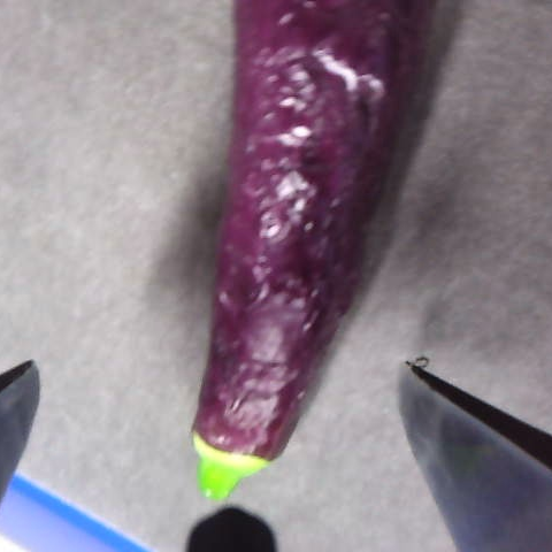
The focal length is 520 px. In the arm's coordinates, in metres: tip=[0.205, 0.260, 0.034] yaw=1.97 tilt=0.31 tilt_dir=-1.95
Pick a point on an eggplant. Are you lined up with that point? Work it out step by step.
Eggplant: at (326, 68)
Where the gripper would land: (223, 374)
Gap right in the picture ≈ 0.023 m
Gap up in the picture ≈ 0.072 m
Picture right, in the arm's axes = (cos(yaw), sin(yaw)) = (cos(1.97), sin(1.97)) = (-0.389, 0.921)
Picture up, in the arm's axes = (-sin(yaw), cos(yaw)) = (-0.921, -0.389)
Move = gap right × picture right + gap up × picture up = 0.023 × (-0.389, 0.921) + 0.072 × (-0.921, -0.389) = (-0.075, -0.007) m
Target = tip + move = (0.205, 0.260) + (-0.075, -0.007) = (0.130, 0.253) m
Distance to move = √((-0.075)² + (-0.007)²) = 0.075 m
Lined up (within 0.02 m)? 0.075 ≥ 0.02, so no
